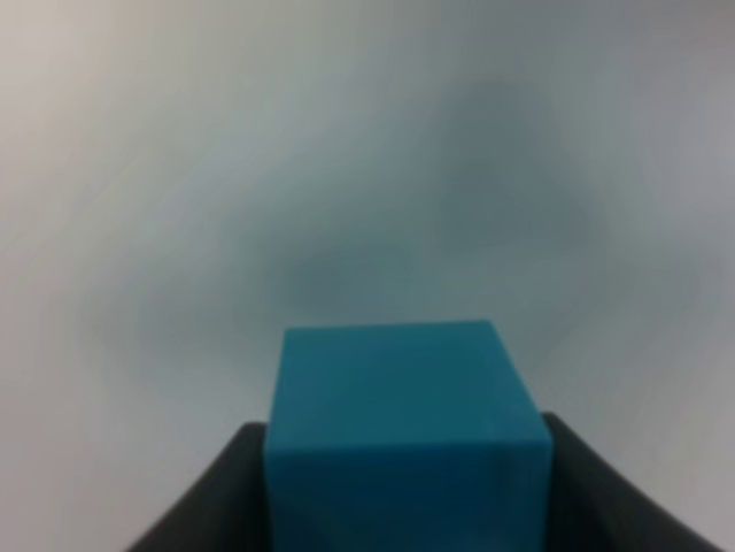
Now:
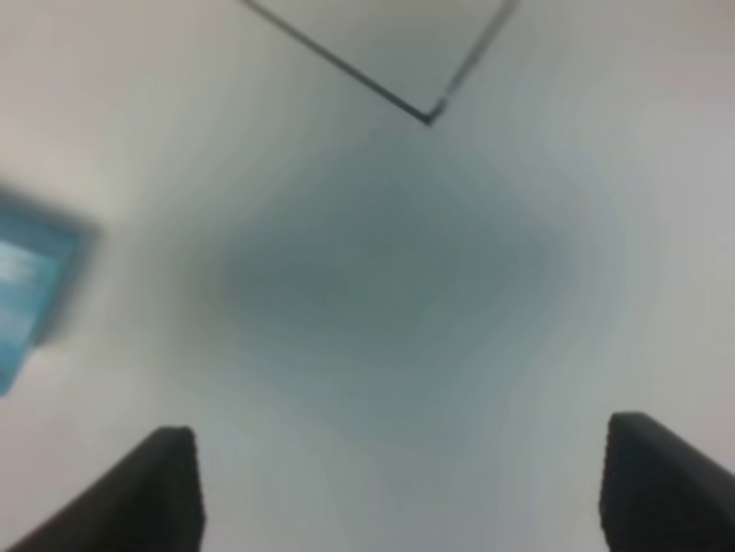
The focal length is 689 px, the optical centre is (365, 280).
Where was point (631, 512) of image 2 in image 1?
on the gripper
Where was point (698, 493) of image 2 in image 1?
on the gripper
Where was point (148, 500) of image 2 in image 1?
on the gripper
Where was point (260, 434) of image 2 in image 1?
out of view
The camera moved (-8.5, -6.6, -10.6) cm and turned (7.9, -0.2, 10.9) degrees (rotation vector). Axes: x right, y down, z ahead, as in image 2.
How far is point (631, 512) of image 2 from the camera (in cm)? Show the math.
Same point in image 1: it moves with the camera, so can't triangulate
Depth by eye ≈ 10.7 cm
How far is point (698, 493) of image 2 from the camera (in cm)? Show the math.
Same point in image 1: it moves with the camera, so can't triangulate
Depth by eye ≈ 8.8 cm
